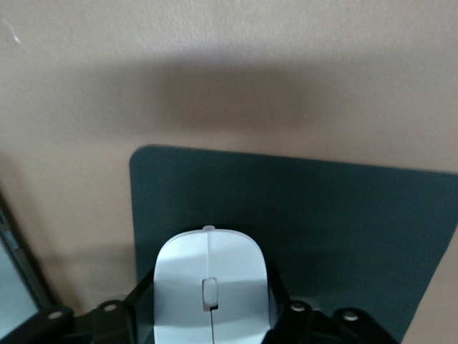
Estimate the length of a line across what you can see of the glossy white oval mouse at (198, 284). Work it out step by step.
True span ≈ 5.4 cm
Opposite edges: (154, 284), (267, 284)
Span in the image = 267 - 154 = 113 px
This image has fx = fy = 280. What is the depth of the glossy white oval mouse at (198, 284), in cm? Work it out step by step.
Distance = focal length × true span / span in the image = 280 × 5.4 / 113 = 13.4 cm
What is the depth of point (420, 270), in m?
0.149
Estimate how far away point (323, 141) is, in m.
0.123
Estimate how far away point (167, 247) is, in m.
0.130
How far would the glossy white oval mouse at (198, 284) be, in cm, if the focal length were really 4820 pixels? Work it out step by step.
Distance = focal length × true span / span in the image = 4820 × 5.4 / 113 = 230.3 cm
